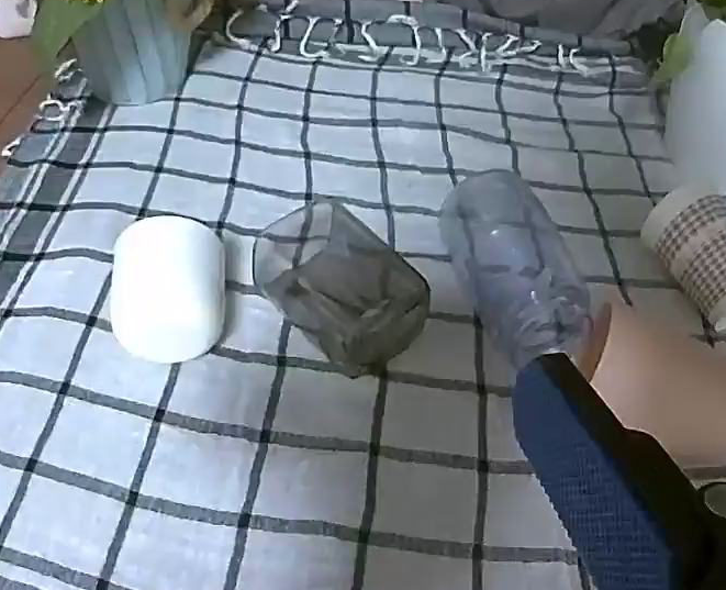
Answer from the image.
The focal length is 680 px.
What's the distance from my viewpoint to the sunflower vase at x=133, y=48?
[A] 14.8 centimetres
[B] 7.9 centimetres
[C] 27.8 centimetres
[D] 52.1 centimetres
D

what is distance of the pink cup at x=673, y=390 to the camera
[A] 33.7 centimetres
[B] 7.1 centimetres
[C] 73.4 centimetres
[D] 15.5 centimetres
A

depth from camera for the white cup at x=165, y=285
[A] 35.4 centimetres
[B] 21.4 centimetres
A

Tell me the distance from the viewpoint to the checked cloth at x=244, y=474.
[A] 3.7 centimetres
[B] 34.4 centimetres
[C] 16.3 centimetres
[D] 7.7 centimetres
B

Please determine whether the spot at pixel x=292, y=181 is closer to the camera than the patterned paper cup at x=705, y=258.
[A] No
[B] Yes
A

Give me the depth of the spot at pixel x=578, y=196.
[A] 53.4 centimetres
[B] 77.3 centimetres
A

